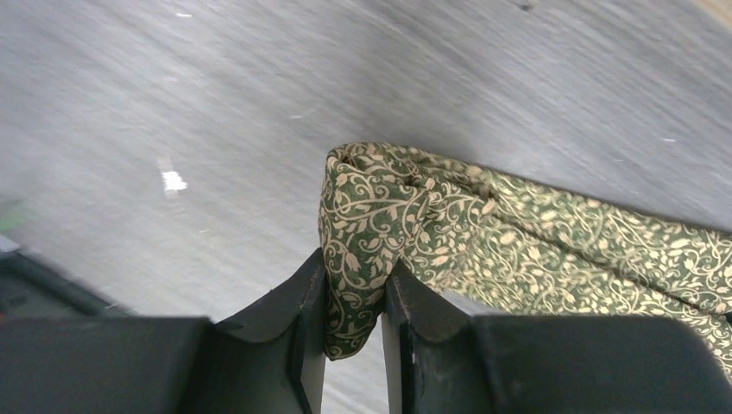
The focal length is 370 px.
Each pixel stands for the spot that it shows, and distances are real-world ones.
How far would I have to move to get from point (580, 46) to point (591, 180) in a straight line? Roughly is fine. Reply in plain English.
From point (580, 46) to point (591, 180) it is 60 mm.
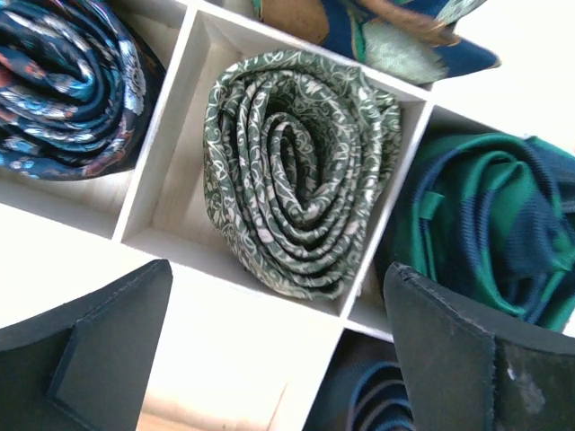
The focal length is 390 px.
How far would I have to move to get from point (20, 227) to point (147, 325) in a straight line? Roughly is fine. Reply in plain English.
From point (20, 227) to point (147, 325) it is 137 mm.
